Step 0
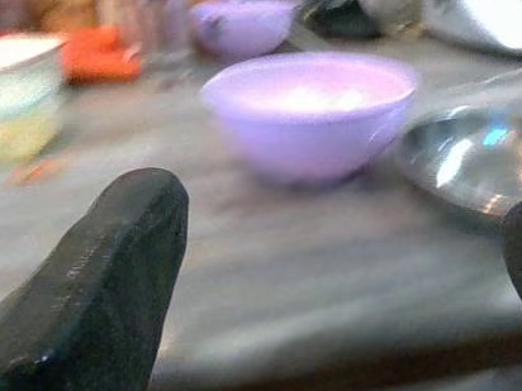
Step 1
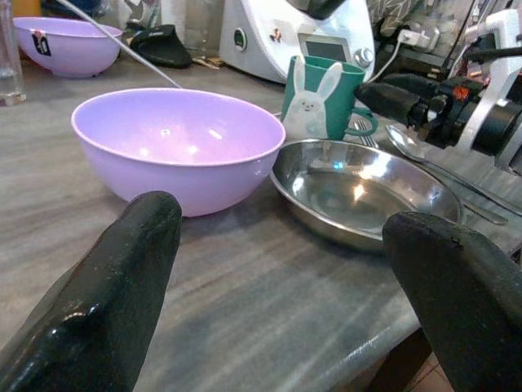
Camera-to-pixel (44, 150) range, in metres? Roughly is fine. Around 0.29 m.
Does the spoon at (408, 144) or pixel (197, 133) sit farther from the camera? The spoon at (408, 144).
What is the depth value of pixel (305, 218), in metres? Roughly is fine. Around 0.23 m.
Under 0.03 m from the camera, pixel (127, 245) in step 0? No.
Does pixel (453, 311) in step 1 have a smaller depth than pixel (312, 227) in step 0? Yes.
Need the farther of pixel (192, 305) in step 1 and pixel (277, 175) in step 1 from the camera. Pixel (277, 175) in step 1.
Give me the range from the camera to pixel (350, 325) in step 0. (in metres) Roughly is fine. Around 0.24 m.
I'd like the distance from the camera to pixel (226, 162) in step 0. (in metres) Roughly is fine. Around 0.40 m.
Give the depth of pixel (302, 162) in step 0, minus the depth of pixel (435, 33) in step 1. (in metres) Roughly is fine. -0.48 m.
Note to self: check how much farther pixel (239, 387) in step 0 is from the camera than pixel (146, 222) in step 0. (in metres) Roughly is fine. Around 0.15 m.
